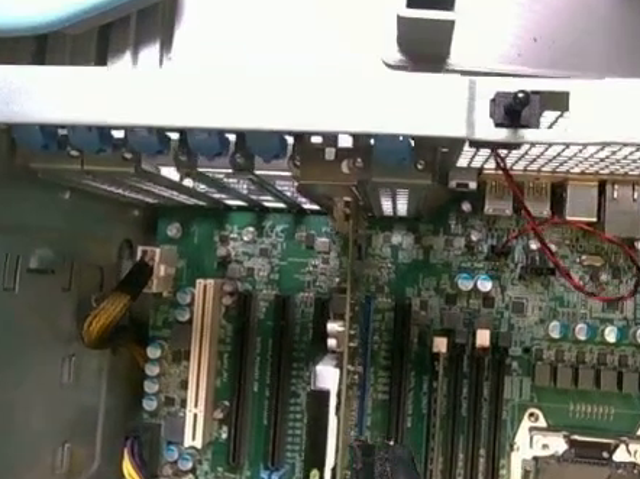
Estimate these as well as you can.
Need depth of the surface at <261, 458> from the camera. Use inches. 11.7 inches, roughly.
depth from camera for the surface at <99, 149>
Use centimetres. 19.6 centimetres from the camera.
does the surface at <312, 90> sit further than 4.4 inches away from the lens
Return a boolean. true
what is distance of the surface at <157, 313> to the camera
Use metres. I'd estimate 0.312 metres.
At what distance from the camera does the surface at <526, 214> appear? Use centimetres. Somewhere near 27.4 centimetres.
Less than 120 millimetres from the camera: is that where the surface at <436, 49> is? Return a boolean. false
